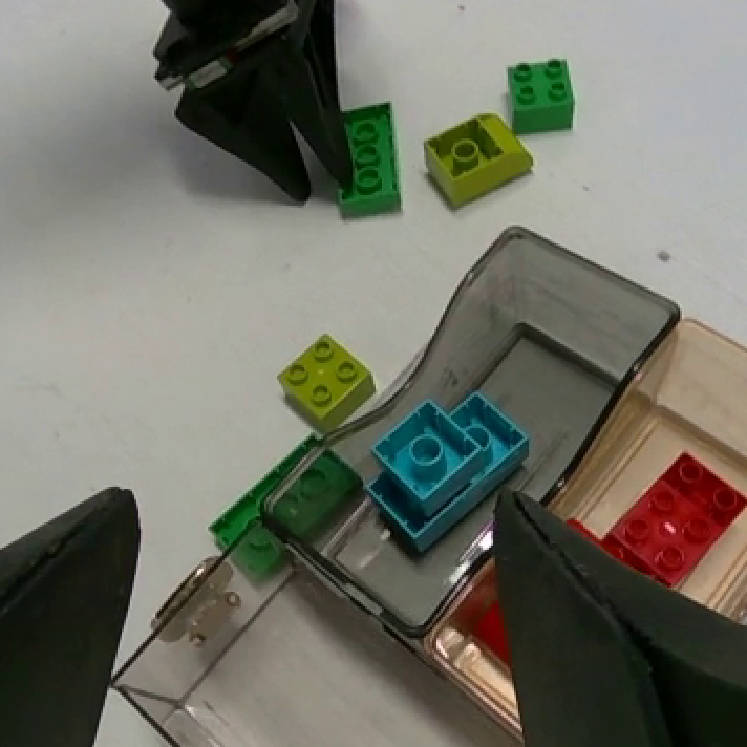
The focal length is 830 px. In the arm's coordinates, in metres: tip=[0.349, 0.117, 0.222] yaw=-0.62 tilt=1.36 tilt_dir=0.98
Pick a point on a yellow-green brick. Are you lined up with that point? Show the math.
Yellow-green brick: at (477, 156)
Going straight down, the gripper lands at: (401, 692)
Error right in the image ≈ 0.047 m
Error up in the image ≈ 0.256 m
Image right, in the arm's axes = (cos(yaw), sin(yaw)) = (cos(-0.62), sin(-0.62)) = (0.814, -0.581)
Image up, in the arm's axes = (-sin(yaw), cos(yaw)) = (0.581, 0.814)
Move = error right * image right + error up * image up = 0.047 * (0.814, -0.581) + 0.256 * (0.581, 0.814) = (0.187, 0.181) m
New position = tip + move = (0.349, 0.117) + (0.187, 0.181) = (0.536, 0.298) m
Distance to move = sqrt(0.187^2 + 0.181^2) = 0.260 m
Lined up (within 0.02 m)? 0.260 >= 0.02, so no
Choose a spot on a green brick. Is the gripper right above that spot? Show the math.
Green brick: at (374, 196)
Going straight down, the gripper lands at: (401, 692)
Error right in the image ≈ -0.007 m
Error up in the image ≈ 0.243 m
Image right, in the arm's axes = (cos(yaw), sin(yaw)) = (cos(-0.62), sin(-0.62)) = (0.814, -0.581)
Image up, in the arm's axes = (-sin(yaw), cos(yaw)) = (0.581, 0.814)
Move = error right * image right + error up * image up = -0.007 * (0.814, -0.581) + 0.243 * (0.581, 0.814) = (0.135, 0.202) m
New position = tip + move = (0.349, 0.117) + (0.135, 0.202) = (0.484, 0.319) m
Distance to move = sqrt(0.135^2 + 0.202^2) = 0.243 m
Lined up (within 0.02 m)? 0.243 >= 0.02, so no
